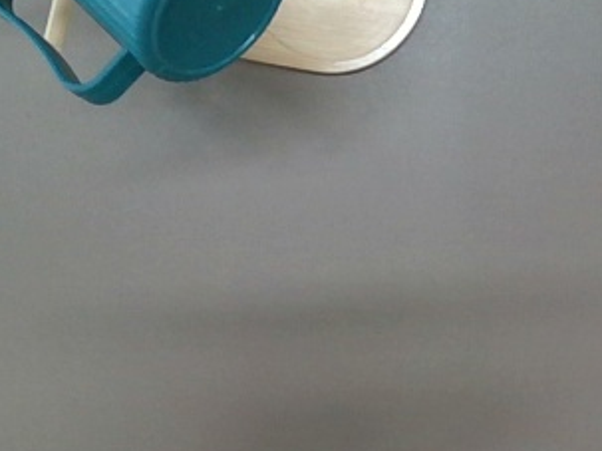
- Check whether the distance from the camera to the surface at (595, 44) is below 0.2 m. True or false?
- false
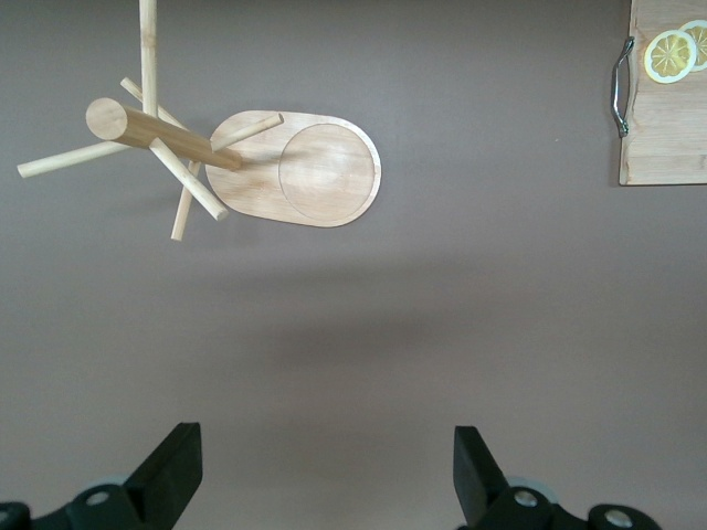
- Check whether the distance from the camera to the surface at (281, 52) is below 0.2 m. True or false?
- false
